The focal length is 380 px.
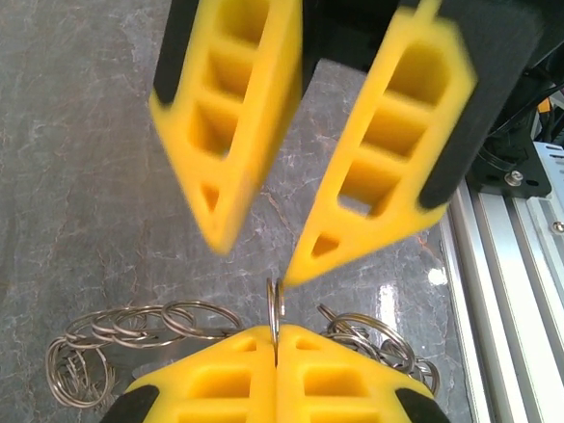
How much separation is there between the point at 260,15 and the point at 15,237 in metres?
0.251

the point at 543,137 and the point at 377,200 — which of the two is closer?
the point at 377,200

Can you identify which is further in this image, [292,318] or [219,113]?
[292,318]

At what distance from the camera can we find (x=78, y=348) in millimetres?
196

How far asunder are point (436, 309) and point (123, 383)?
20.1cm

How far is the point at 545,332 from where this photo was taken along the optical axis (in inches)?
10.29

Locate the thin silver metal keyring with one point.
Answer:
[275,308]

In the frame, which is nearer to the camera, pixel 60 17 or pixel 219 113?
pixel 219 113

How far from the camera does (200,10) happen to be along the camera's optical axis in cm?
7.7

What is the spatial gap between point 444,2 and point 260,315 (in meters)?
0.208

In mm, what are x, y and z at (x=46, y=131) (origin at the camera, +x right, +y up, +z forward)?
(-193, 66, 302)

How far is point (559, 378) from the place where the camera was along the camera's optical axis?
0.246m

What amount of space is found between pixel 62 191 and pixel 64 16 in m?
0.236

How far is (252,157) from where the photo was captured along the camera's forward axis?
0.084 m

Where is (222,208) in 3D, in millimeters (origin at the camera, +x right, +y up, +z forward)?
(-13, 1, 84)

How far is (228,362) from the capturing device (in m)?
0.072

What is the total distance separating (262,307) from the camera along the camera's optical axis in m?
0.245

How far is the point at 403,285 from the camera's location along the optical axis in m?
0.267
